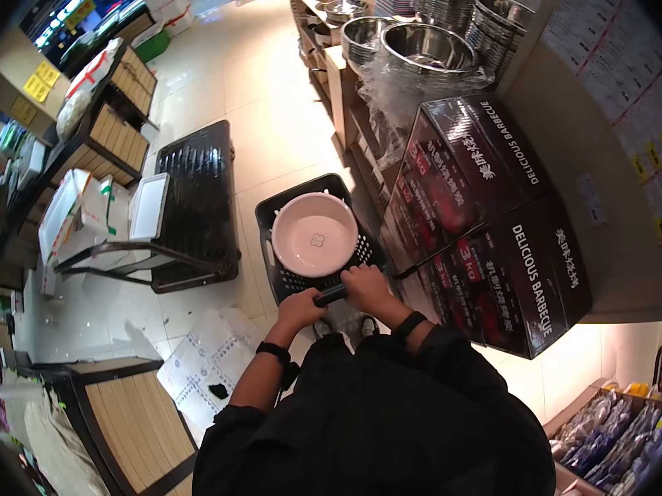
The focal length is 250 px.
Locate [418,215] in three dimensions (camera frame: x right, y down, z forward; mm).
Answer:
(231, -84, 639)

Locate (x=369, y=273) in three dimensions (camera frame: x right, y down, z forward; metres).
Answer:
(0.082, 0.056, 0.544)

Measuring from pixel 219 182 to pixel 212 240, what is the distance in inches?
13.33

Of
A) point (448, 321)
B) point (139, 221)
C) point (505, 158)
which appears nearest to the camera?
point (505, 158)

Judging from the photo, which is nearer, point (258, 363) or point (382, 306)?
point (258, 363)

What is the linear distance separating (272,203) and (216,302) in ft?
2.493

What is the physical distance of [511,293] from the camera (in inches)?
12.79

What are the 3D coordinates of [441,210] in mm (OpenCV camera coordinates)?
(229, -78, 486)

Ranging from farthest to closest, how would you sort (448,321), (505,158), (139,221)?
(139,221)
(448,321)
(505,158)

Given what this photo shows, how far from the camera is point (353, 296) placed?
1.730 ft

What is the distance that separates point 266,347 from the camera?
0.451 metres

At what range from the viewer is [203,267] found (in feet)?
3.673

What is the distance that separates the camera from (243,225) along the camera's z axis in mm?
1497

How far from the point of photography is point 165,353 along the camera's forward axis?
1308mm

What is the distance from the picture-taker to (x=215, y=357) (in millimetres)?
986

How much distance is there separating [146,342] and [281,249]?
1.308m

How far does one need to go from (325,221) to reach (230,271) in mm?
547

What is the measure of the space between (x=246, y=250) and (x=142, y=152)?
1350 millimetres

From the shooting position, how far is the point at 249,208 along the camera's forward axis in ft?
4.976

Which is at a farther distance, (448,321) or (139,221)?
(139,221)

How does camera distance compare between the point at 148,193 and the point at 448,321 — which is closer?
the point at 448,321

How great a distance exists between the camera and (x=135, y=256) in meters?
1.403

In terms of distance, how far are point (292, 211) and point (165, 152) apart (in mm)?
1167
